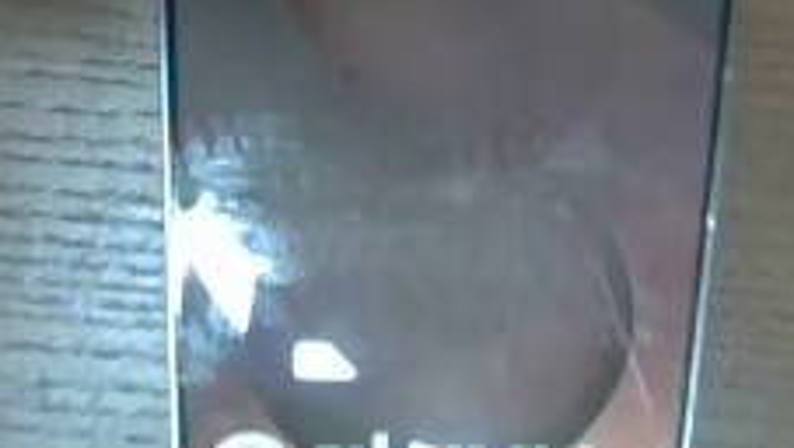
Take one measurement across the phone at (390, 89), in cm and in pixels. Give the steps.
Real span ≈ 7.7 cm
Edges: (166, 89), (722, 89)
Apparent span = 722 − 166 = 556 px
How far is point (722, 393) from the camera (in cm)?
18.2
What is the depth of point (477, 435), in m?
0.17
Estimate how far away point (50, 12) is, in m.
0.16
